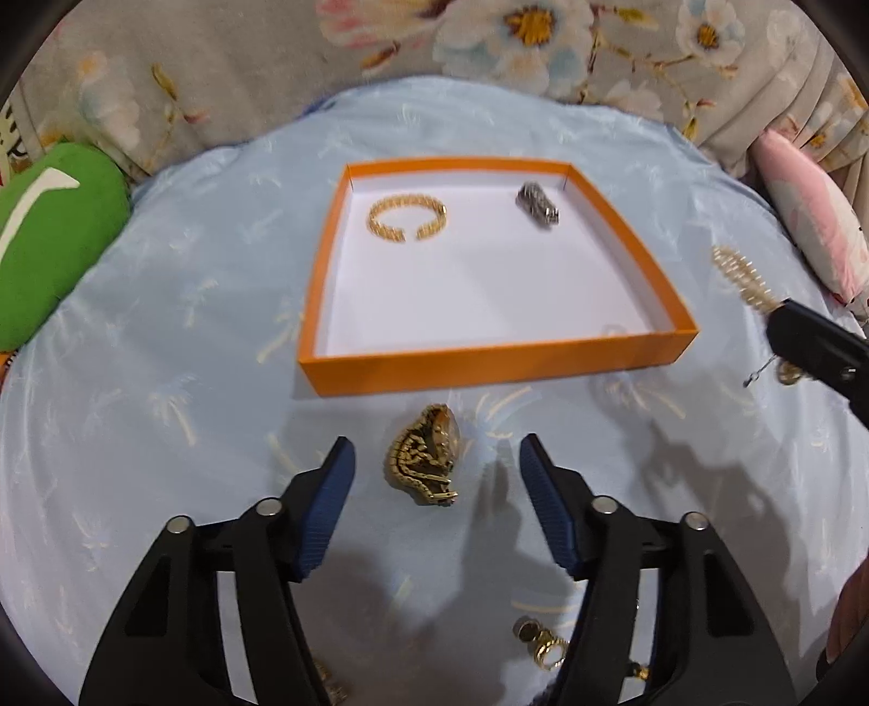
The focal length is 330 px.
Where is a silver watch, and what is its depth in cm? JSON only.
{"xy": [538, 205], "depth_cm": 24.0}
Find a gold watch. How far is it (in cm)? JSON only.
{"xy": [427, 462], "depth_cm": 12.8}
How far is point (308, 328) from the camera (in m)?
0.15
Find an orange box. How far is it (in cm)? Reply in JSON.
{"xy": [489, 364], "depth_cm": 14.4}
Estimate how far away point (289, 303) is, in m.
0.19
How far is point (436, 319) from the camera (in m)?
0.19
